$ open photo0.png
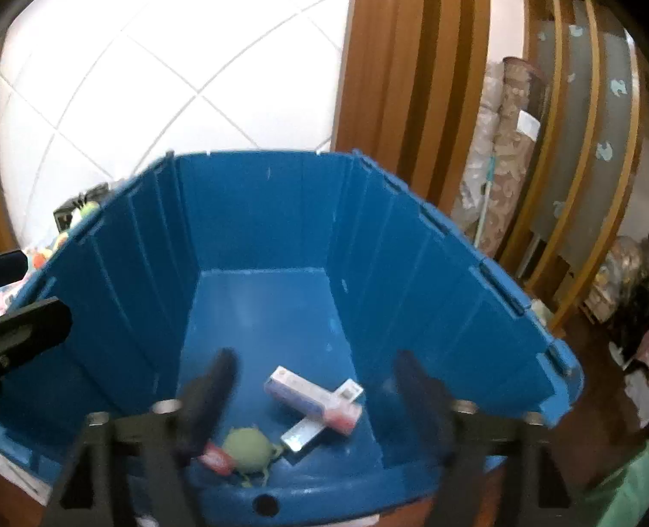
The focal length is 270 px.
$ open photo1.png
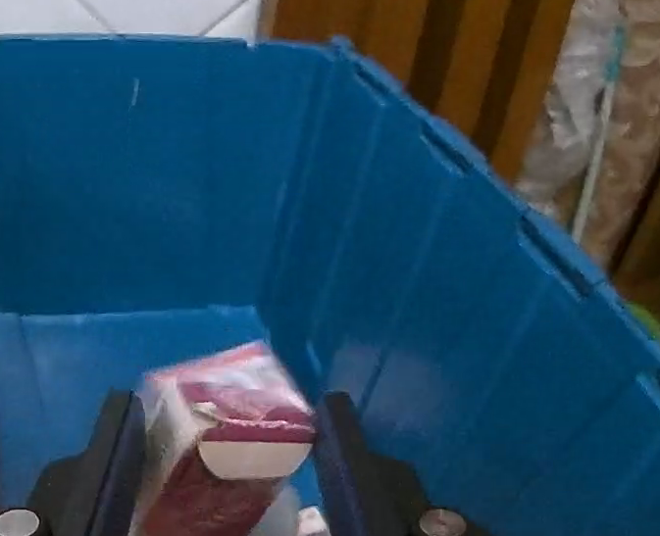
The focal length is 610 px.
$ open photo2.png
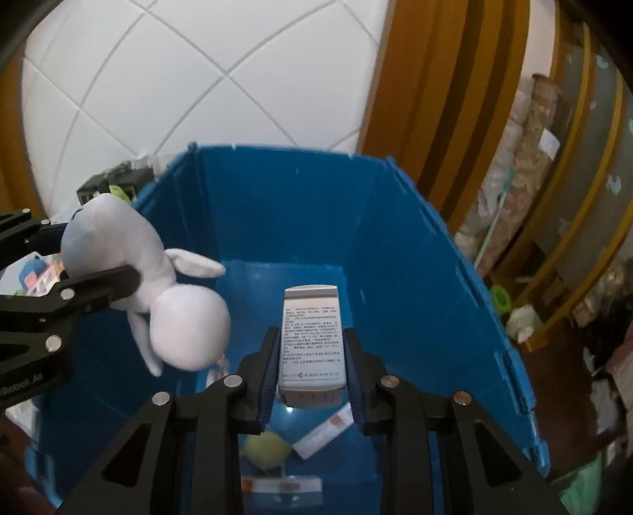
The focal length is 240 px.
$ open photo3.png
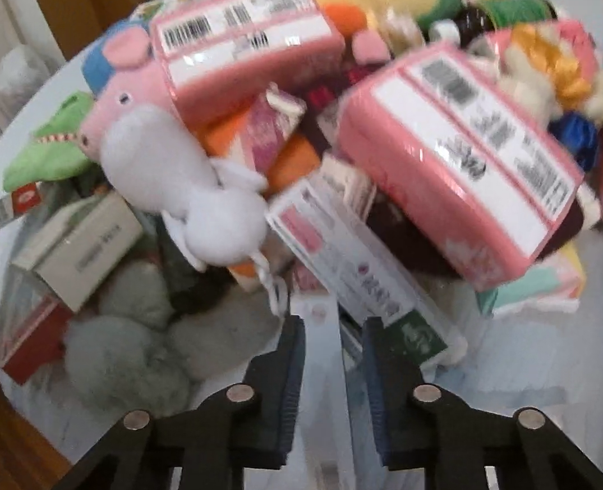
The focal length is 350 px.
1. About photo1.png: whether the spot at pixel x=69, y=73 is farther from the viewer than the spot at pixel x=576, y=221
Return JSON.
{"value": false}
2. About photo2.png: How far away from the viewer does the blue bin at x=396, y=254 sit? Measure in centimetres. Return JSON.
{"value_cm": 38.6}
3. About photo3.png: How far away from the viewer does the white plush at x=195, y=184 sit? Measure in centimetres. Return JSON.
{"value_cm": 19.6}
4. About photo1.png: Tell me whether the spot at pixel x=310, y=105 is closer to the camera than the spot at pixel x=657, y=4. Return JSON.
{"value": true}
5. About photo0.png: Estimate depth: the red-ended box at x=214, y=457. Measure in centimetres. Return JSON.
{"value_cm": 16.2}
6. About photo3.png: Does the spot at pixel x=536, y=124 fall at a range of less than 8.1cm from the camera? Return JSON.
{"value": false}
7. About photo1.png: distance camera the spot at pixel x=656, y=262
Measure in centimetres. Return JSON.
{"value_cm": 131.5}
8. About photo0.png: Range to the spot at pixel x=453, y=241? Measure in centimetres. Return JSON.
{"value_cm": 24.2}
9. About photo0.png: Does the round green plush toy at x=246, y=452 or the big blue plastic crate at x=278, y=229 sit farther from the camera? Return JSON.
{"value": "big blue plastic crate"}
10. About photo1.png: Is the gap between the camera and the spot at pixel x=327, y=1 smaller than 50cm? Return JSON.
{"value": false}
